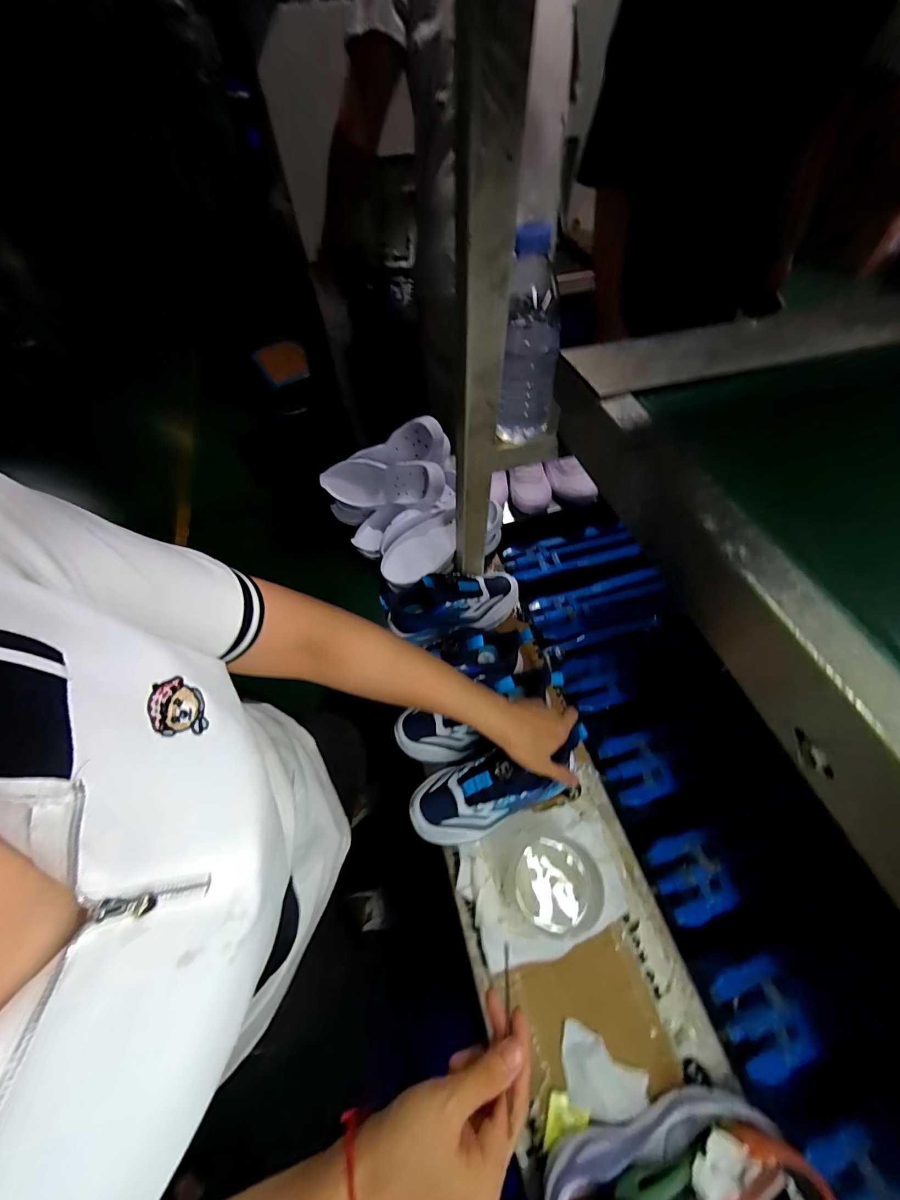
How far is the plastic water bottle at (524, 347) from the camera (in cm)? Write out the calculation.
Opposite edges: (542, 221), (522, 443)
Physical size ≈ 24.0 cm
Apparent size = √((542 - 522)² + (443 - 221)²) = 223 px
Focal length ≈ 400 px
Depth = focal length × physical size / apparent size = 400 × 24.0 / 223 = 43.0 cm
